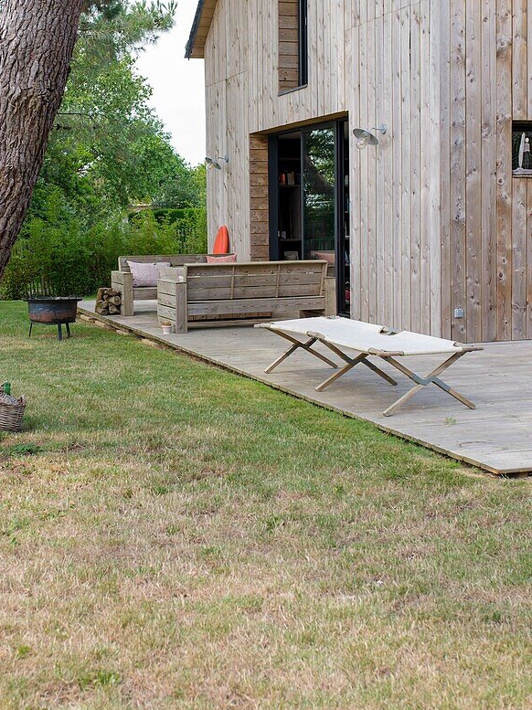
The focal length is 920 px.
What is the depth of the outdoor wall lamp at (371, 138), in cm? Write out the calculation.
Edge pixels: (351, 135), (387, 132)
True size ≈ 35.6 cm
Size in pixels = sqrt((387 - 351)^2 + (135 - 132)^2) = 36 px
Depth = focal length * true size / size in pixels = 920 * 35.6 / 36 = 909.8 cm
